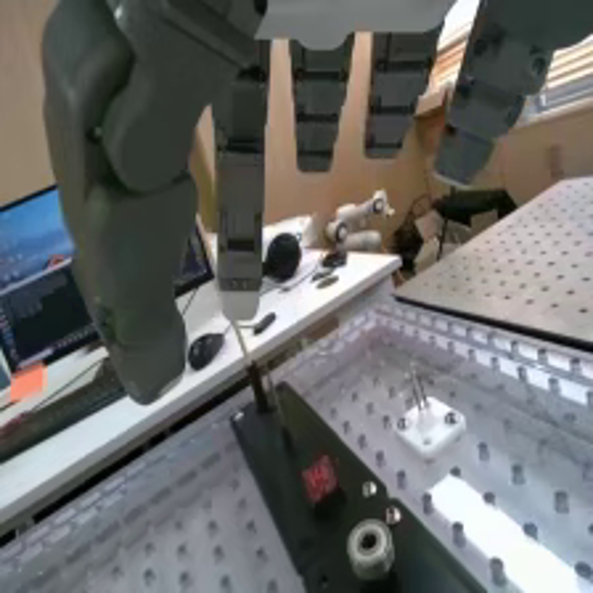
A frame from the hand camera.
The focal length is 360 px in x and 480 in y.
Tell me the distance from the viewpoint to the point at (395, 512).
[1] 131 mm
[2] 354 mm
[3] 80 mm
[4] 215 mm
[4]
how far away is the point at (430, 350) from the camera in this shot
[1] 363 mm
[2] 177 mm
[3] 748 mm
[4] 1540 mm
[1]
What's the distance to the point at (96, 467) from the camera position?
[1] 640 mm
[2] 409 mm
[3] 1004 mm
[1]
